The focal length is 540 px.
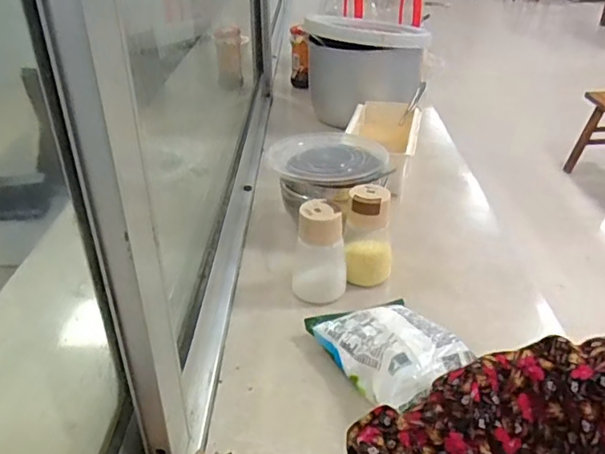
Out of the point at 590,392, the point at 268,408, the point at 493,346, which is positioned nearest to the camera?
the point at 590,392

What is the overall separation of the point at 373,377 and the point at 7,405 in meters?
0.339

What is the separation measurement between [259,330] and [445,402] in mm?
277

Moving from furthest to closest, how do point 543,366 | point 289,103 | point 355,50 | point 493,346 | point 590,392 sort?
1. point 289,103
2. point 355,50
3. point 493,346
4. point 543,366
5. point 590,392

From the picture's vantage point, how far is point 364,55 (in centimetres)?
99.9

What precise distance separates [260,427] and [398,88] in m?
0.761

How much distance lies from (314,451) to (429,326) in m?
0.153

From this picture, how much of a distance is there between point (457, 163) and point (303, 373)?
60.1 cm

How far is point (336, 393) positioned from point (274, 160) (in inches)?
13.95

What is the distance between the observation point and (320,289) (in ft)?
2.061

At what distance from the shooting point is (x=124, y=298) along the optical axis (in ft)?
1.029

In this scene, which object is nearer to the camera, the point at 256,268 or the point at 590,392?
the point at 590,392

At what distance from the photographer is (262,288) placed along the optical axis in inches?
25.42

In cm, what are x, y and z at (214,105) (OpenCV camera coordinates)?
(-22.4, -30.9, 137.1)

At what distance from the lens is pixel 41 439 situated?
46.6 centimetres

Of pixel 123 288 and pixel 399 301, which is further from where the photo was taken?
pixel 399 301

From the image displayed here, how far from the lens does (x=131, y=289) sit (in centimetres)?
31.1

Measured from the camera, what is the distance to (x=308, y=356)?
21.74 inches

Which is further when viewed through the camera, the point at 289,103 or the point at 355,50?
the point at 289,103

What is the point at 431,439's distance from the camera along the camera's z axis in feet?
1.065

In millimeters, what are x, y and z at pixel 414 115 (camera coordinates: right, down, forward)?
(190, -190, 938)

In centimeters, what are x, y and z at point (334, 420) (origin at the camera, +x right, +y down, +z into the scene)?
(2.8, 17.1, 48.4)

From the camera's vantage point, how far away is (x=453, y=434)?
31.5 cm
